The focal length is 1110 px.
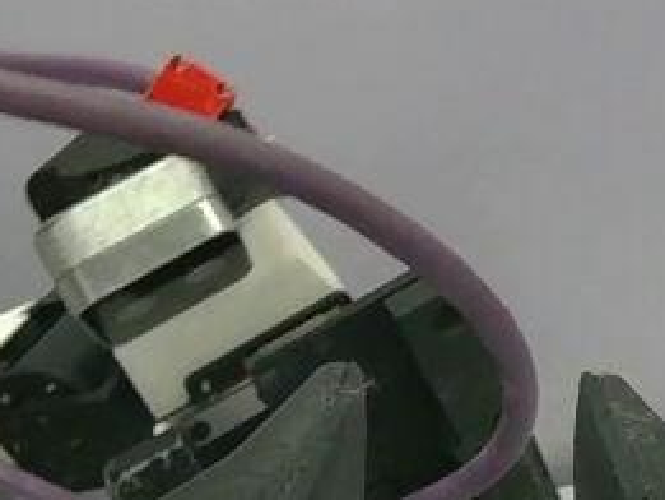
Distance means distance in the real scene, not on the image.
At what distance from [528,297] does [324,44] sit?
0.233 metres

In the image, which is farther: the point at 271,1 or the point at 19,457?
the point at 271,1

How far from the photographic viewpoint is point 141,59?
682 millimetres

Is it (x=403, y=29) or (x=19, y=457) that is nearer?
(x=19, y=457)

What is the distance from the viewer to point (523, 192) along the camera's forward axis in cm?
73.4

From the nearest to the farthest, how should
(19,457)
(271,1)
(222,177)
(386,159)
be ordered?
(222,177), (19,457), (271,1), (386,159)

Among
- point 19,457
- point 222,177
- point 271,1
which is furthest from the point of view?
point 271,1

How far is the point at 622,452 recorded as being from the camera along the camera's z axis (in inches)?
4.31

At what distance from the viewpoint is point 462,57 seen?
687 millimetres

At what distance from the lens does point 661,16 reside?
2.218 feet

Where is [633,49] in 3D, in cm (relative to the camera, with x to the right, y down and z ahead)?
(19.2, -12.8, 68.7)

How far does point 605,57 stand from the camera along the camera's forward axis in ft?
2.260

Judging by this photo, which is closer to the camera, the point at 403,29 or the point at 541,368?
the point at 403,29

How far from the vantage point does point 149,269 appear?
274 mm

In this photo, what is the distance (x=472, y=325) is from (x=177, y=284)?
0.075m

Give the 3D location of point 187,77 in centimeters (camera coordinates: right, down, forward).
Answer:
(-3.5, -4.3, 28.5)

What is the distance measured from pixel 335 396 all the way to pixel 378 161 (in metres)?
0.594

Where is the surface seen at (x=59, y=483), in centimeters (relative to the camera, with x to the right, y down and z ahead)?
(-9.8, 8.6, 42.4)

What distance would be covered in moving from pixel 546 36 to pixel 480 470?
0.456 metres

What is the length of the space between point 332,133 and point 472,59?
0.100m

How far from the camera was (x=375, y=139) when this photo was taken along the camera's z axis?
2.339 feet

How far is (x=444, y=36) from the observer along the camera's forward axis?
681 millimetres

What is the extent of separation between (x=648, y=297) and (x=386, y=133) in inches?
9.12
